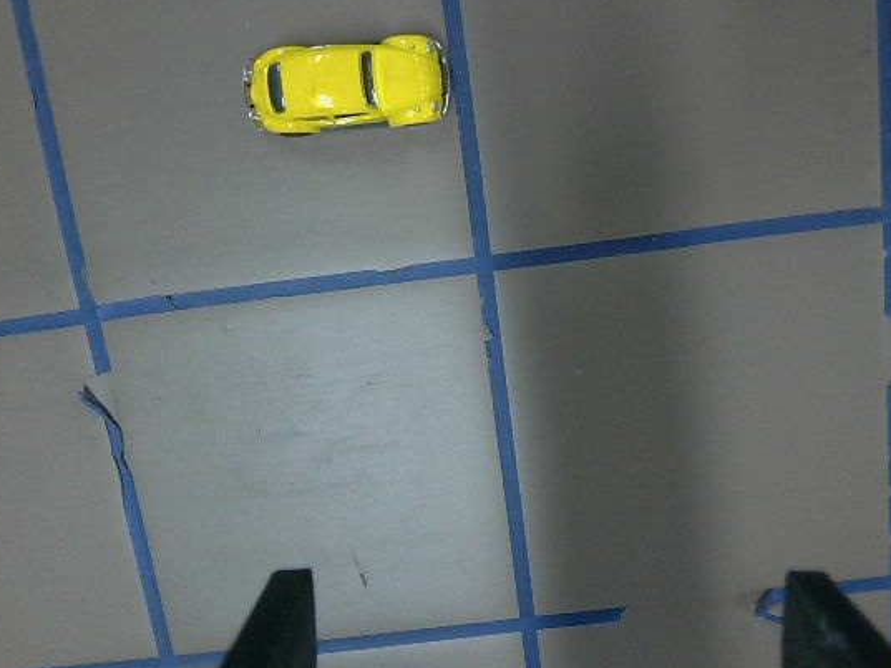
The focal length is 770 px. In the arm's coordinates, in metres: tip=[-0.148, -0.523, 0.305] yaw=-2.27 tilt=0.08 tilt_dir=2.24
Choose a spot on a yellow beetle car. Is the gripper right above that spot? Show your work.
Yellow beetle car: pixel (304, 90)
Where the gripper would land: (512, 313)
Error right in the picture ≈ -0.113 m
Error up in the picture ≈ 0.130 m
Picture right, in the arm's axes = (cos(yaw), sin(yaw)) = (cos(-2.27), sin(-2.27)) = (-0.644, -0.765)
Picture up, in the arm's axes = (-sin(yaw), cos(yaw)) = (0.765, -0.644)
Move = error right × picture right + error up × picture up = -0.113 × (-0.644, -0.765) + 0.130 × (0.765, -0.644) = (0.172, 0.003) m
Goal = tip + move = (-0.148, -0.523) + (0.172, 0.003) = (0.024, -0.520) m
Length of the move = √(0.172² + 0.003²) = 0.172 m
Lined up (within 0.02 m)? 0.172 ≥ 0.02, so no
